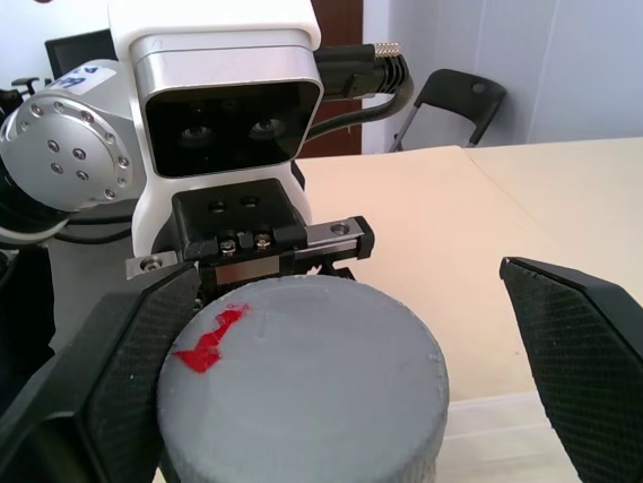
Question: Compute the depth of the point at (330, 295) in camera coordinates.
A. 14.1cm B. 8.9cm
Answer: B

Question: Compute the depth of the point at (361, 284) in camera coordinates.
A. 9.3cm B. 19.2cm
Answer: A

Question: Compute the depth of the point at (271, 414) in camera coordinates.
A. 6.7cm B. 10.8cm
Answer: A

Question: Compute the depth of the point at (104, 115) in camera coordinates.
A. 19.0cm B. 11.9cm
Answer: A

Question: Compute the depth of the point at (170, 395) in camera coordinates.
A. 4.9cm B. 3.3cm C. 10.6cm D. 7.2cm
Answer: D

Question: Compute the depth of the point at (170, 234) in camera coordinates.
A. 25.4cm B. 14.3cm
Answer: B

